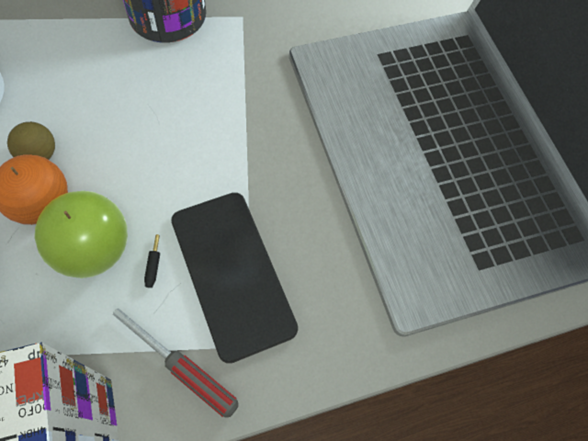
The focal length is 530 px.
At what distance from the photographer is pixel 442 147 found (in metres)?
0.546

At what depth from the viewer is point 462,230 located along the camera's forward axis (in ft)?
1.667

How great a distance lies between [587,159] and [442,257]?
17.0cm

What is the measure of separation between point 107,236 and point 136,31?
27.5cm

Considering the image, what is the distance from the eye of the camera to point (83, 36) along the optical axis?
23.25 inches

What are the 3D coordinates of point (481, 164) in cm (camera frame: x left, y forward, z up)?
(-18.9, 54.0, 5.6)

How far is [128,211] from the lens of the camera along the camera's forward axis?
0.506 meters

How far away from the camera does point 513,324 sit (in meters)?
0.487

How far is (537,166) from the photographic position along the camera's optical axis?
0.543 meters

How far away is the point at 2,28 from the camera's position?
58.8cm

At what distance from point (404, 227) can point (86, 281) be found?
0.985ft

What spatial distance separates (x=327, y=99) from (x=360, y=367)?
0.276 meters

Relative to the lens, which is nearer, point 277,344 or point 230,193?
point 277,344

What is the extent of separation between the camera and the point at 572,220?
0.520 metres

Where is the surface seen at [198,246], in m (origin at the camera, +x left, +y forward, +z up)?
(0.089, 0.487, -0.024)
